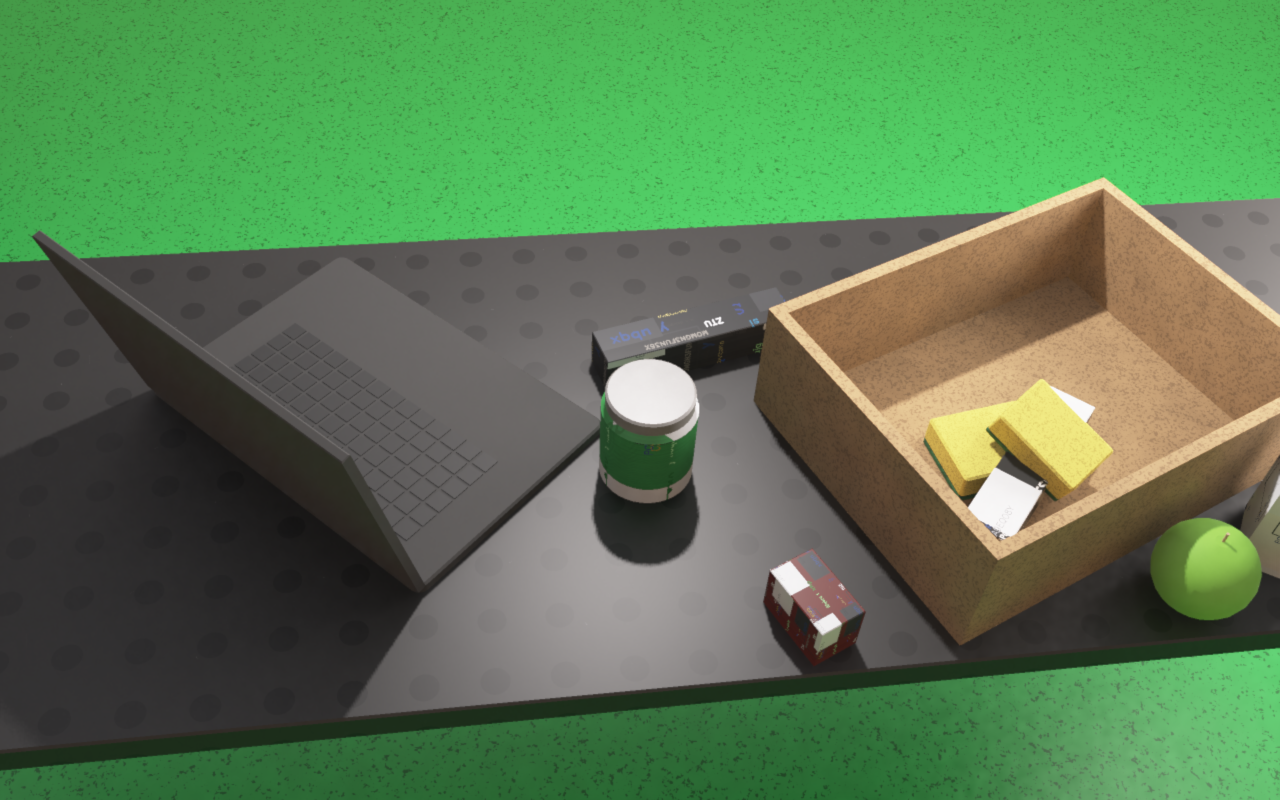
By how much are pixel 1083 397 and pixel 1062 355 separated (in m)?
0.056

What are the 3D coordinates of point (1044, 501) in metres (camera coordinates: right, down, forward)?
(0.358, 0.090, 1.111)

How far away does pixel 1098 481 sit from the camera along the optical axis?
112.9 cm

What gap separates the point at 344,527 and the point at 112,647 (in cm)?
19.7

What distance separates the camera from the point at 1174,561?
1.005m

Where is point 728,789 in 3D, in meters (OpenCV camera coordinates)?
(0.110, 0.484, 1.561)

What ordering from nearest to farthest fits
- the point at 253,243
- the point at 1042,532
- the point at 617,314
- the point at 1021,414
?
1. the point at 1042,532
2. the point at 1021,414
3. the point at 617,314
4. the point at 253,243

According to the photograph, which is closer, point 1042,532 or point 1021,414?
point 1042,532

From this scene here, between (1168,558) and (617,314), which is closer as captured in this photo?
(1168,558)

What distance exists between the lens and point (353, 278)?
125.0 centimetres

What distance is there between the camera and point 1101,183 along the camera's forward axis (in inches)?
48.46

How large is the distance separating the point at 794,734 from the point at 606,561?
67.6 centimetres

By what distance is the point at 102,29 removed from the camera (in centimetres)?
262.0

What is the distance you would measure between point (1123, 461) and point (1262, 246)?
0.391 metres

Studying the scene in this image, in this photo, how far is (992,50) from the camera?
106.97 inches

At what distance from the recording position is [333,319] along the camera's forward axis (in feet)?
3.972

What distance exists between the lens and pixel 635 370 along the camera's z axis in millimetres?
1056
